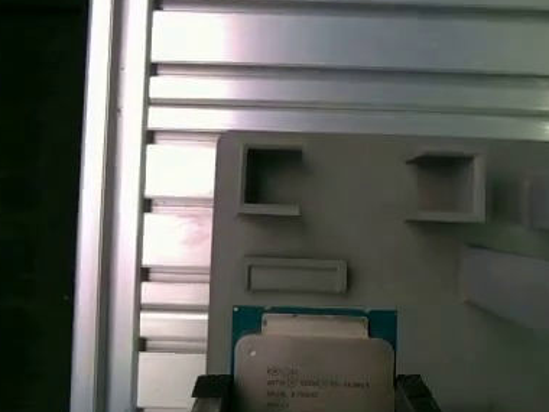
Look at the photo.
Measured from the camera, the grey fixture at (395, 252) is 32.7 centimeters away.
A string stretched from the cpu at (314, 401) to the grey fixture at (395, 252) would measure 18.5 centimeters.
The estimated distance from pixel (442, 298) to pixel (278, 113) is 14.2 centimeters.
Of the pair the cpu at (314, 401) and pixel (372, 113), the one farther out is pixel (372, 113).
From the camera, pixel (68, 317) is more distant than pixel (278, 113) by 82.6 centimeters.
The distance from the camera to pixel (496, 379) comes out to 32.7 centimeters.
From where the picture was taken, pixel (26, 367) is about 116.2 centimeters away.
Given pixel (270, 320) and pixel (442, 298), the farther one from the lens is pixel (442, 298).
